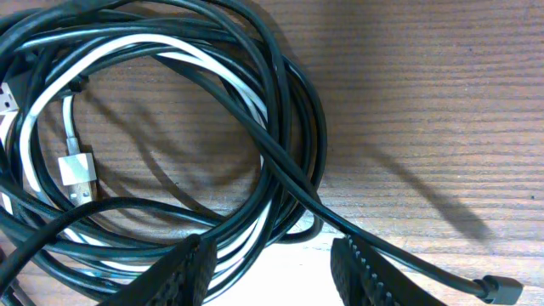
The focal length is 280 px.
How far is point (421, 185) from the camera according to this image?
13.2cm

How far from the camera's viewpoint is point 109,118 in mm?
131

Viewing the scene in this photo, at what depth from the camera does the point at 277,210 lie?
12.3 centimetres

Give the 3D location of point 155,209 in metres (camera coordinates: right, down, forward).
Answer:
(-0.056, 0.027, 0.131)

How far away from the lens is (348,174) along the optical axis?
132mm

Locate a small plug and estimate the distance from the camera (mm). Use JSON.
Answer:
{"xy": [498, 288], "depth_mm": 127}

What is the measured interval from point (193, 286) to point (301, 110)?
0.082 metres

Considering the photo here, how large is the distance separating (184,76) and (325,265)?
115 millimetres

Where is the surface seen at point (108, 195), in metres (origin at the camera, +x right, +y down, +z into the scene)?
(-0.082, 0.021, 0.135)

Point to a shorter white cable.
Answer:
(174, 55)

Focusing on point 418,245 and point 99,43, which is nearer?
point 99,43

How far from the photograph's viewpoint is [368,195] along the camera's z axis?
0.133 metres

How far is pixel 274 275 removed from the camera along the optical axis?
0.139m

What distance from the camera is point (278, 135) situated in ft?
0.389

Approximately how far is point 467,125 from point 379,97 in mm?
44

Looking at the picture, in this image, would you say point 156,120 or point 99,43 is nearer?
point 99,43

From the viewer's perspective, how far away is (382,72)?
0.414 feet

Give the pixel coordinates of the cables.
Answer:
(289, 101)

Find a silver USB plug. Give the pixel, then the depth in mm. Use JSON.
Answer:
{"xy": [76, 170], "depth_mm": 130}

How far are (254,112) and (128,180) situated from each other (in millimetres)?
71

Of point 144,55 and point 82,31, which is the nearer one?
point 82,31
